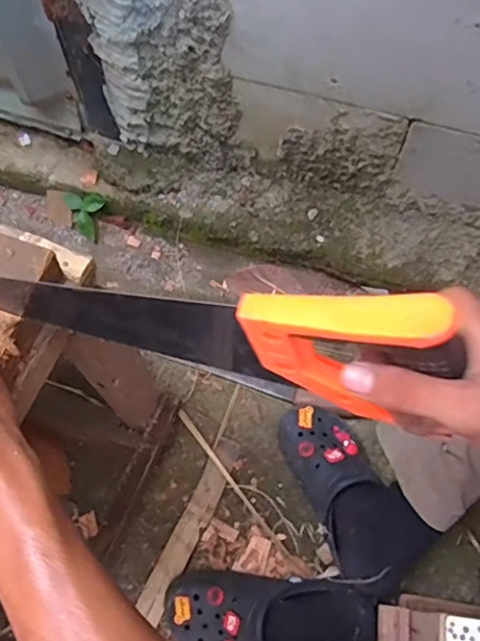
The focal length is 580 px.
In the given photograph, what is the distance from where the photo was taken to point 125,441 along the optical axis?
77.8 centimetres

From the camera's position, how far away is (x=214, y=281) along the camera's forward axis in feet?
3.125

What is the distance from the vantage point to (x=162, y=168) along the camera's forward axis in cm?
94.1

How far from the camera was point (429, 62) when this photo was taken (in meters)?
0.665

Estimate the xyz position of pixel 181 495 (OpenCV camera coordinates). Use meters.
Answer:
(-0.084, 0.246, 0.808)

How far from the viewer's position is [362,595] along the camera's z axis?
26.45 inches

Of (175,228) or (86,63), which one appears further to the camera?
(175,228)

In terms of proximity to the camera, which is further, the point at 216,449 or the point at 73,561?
the point at 216,449

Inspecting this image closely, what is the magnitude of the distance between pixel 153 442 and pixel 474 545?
0.434 metres

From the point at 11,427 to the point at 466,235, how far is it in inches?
29.37

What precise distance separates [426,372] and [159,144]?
2.449ft

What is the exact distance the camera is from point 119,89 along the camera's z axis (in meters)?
0.845

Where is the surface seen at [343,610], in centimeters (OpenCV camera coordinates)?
(11.8, 33.1, 65.9)

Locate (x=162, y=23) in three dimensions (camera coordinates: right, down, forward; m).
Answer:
(-0.098, -0.367, 0.721)

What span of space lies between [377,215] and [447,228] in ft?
0.347

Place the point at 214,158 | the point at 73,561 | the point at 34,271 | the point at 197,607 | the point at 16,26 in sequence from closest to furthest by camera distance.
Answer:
the point at 73,561 < the point at 34,271 < the point at 197,607 < the point at 16,26 < the point at 214,158

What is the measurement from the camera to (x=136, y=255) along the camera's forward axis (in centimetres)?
97.7

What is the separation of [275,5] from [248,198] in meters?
0.317

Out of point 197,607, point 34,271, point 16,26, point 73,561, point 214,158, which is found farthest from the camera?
point 214,158

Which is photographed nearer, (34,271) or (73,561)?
(73,561)

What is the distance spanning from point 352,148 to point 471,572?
58.4 centimetres

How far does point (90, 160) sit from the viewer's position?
3.190 ft

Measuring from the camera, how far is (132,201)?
955 mm
